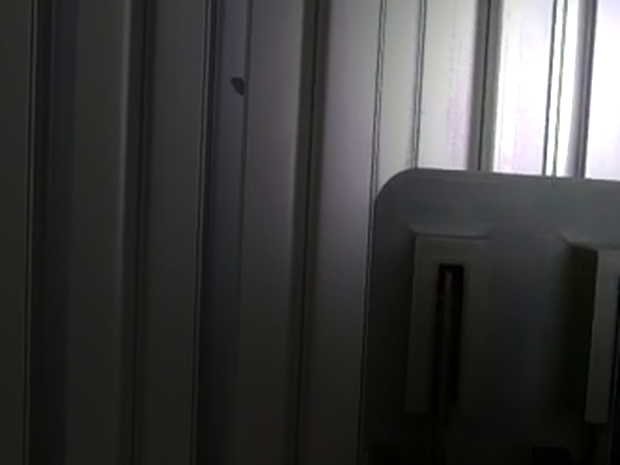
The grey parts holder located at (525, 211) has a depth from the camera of 16 centimeters.
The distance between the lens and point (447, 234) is 16 centimeters.
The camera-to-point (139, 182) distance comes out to 18 centimeters.
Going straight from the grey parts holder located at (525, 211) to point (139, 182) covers 9 centimeters.
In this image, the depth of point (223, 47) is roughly 18 centimeters.
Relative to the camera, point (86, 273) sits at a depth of 18 centimeters.
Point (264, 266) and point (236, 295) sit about 1 centimeter from each other.
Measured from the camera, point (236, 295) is 18 centimeters away.
